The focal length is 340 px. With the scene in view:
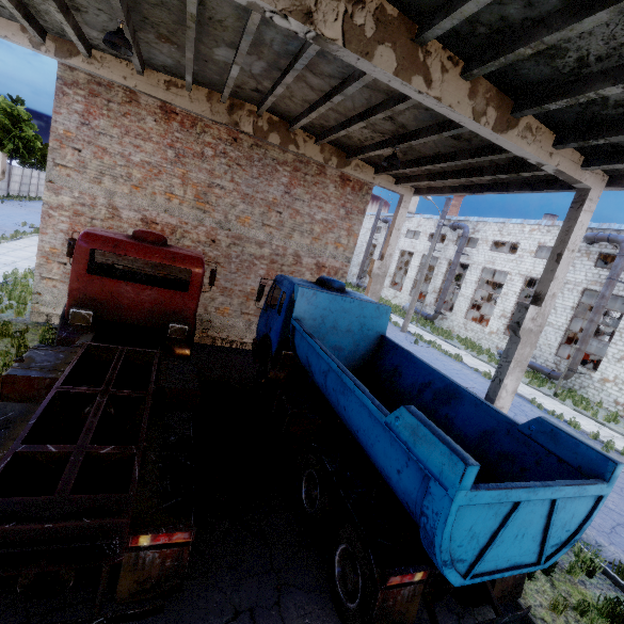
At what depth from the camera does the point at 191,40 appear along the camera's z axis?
699 centimetres

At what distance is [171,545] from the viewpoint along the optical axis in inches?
152

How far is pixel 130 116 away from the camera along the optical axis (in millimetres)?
10562

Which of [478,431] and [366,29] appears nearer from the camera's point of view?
[366,29]

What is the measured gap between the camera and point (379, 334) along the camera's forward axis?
9425mm

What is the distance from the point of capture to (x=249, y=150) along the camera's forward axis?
11920 mm

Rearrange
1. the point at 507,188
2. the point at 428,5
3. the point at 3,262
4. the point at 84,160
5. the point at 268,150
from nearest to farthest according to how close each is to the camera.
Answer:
the point at 428,5 < the point at 507,188 < the point at 84,160 < the point at 268,150 < the point at 3,262

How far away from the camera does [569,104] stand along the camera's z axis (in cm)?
522

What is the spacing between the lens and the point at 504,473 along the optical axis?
5.43 metres

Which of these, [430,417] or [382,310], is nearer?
[430,417]

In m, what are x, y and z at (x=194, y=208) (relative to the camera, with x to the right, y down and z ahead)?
(-4.03, -3.57, 11.87)

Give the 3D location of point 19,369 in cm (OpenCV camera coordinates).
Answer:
(-500, 99, 594)

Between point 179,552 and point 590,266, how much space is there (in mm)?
29068

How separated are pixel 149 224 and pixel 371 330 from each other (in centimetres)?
816

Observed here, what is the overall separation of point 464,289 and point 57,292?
3187 cm

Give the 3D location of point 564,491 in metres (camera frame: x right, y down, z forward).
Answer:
(3.02, 2.14, 4.01)

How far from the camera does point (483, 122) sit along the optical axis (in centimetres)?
592

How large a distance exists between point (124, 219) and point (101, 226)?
0.71 metres

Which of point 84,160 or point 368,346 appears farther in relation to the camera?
point 84,160

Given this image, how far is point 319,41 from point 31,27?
791cm

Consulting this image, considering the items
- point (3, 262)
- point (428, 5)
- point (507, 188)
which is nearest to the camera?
point (428, 5)

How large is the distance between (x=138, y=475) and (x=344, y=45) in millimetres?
6326

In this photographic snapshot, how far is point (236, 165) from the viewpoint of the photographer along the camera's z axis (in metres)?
11.9
